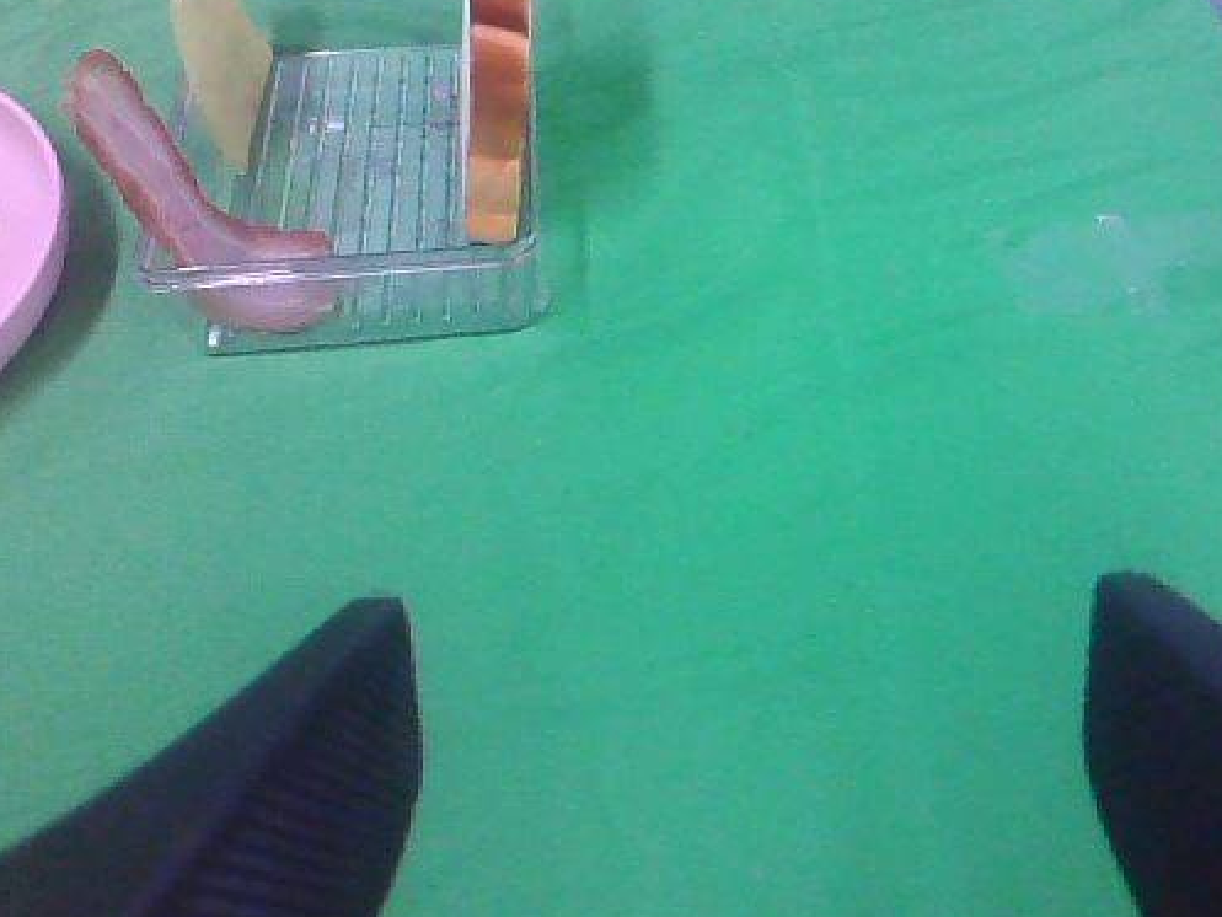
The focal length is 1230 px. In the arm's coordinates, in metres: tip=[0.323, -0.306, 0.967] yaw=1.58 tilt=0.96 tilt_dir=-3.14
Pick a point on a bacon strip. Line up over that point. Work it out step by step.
Bacon strip: pixel (111, 114)
Going straight down, the gripper lands: below the picture
Error right in the picture ~ -0.194 m
Error up in the picture ~ 0.247 m
Picture right, in the arm's axes = (cos(yaw), sin(yaw)) = (cos(1.58), sin(1.58)) = (-0.009, 1.000)
Picture up, in the arm's axes = (-sin(yaw), cos(yaw)) = (-1.000, -0.009)
Move = error right * picture right + error up * picture up = -0.194 * (-0.009, 1.000) + 0.247 * (-1.000, -0.009) = (-0.245, -0.196) m
Goal = tip + move = (0.323, -0.306) + (-0.245, -0.196) = (0.078, -0.502) m
Distance to move = sqrt((-0.245)**2 + (-0.196)**2) = 0.314 m
Already lined up (within 0.02 m)? 0.314 >= 0.02, so no
